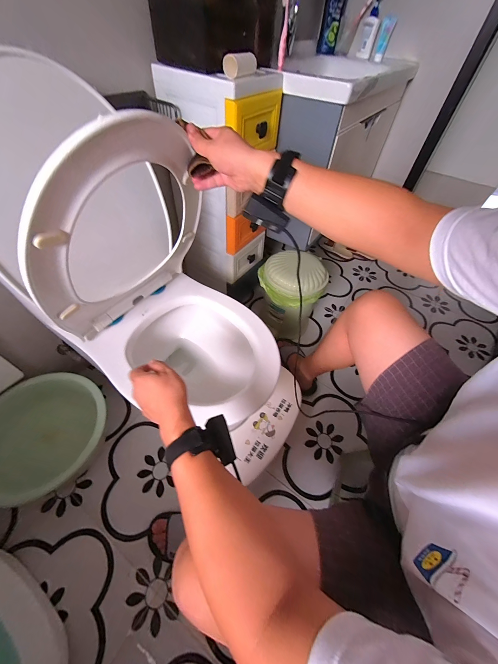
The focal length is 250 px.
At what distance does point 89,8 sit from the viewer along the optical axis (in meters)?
0.594

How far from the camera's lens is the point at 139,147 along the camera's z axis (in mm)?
336

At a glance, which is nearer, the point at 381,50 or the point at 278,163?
the point at 278,163

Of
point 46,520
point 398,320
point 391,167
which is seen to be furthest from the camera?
point 391,167

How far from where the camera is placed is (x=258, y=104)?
2.209ft

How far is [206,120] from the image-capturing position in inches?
26.79

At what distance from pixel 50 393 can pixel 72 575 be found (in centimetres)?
53.4

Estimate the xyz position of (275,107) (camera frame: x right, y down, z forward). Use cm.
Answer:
(8.0, -67.0, 73.4)

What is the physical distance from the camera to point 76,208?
33.4 cm

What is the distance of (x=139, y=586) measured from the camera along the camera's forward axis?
25.20 inches

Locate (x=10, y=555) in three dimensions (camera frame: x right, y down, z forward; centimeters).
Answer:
(-62.1, 58.2, 63.9)

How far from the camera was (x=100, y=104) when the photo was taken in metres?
0.453

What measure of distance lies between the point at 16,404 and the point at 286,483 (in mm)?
897

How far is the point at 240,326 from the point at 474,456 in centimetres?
52.9

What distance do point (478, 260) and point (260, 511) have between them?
370 mm

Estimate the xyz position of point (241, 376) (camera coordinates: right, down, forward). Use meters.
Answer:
(-0.021, 0.129, 0.718)

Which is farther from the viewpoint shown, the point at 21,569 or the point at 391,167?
the point at 391,167

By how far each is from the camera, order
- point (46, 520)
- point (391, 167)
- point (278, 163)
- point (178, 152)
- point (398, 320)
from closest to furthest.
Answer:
point (278, 163) < point (178, 152) < point (398, 320) < point (46, 520) < point (391, 167)

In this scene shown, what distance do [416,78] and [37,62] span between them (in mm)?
1342

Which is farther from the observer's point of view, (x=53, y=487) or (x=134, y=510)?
(x=134, y=510)

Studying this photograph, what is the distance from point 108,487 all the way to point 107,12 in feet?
4.204

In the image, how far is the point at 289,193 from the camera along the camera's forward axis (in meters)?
0.360

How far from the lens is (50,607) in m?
0.601
